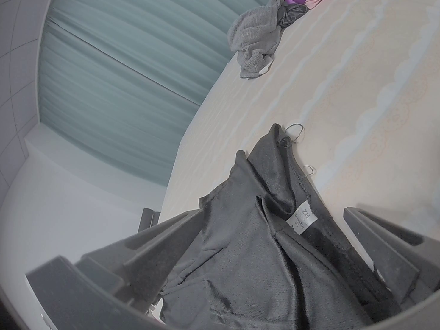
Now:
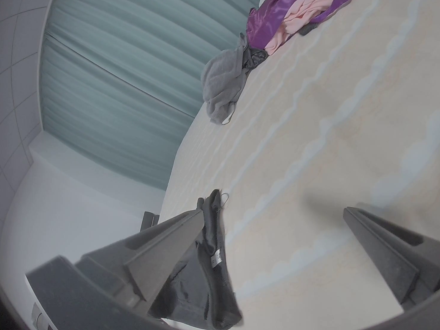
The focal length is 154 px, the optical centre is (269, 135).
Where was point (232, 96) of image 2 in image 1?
[267, 49]
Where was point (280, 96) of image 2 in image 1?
[352, 18]
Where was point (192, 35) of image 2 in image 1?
[201, 20]
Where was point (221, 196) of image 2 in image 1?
[287, 130]
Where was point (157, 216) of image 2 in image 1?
[157, 212]
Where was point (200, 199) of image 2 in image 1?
[241, 152]
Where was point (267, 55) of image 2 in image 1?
[308, 9]
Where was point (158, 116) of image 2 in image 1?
[162, 105]
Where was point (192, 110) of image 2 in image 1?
[199, 98]
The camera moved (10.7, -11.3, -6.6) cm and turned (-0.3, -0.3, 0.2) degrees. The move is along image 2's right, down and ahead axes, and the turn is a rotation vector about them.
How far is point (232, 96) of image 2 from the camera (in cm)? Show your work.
In image 1: (267, 49)
Lens distortion: too large to triangulate
Depth by eye ≈ 43.0 cm
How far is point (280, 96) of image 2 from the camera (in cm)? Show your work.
In image 1: (352, 18)
Lens distortion: too large to triangulate
Depth by eye ≈ 24.4 cm
